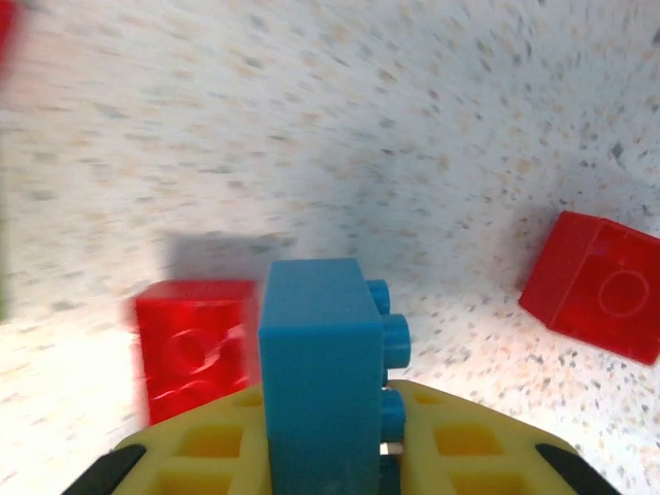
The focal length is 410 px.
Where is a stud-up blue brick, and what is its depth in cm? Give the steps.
Location: (331, 337)
Endpoints: (262, 376), (385, 376)
Size in the image = 385 - 262 = 123 px
Real size ~ 1.9 cm
Depth = focal length * real size / size in the image = 410 * 1.9 / 123 = 6.3 cm
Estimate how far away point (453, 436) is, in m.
0.070
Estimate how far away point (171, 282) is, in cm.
12.8
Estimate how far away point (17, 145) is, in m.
0.123
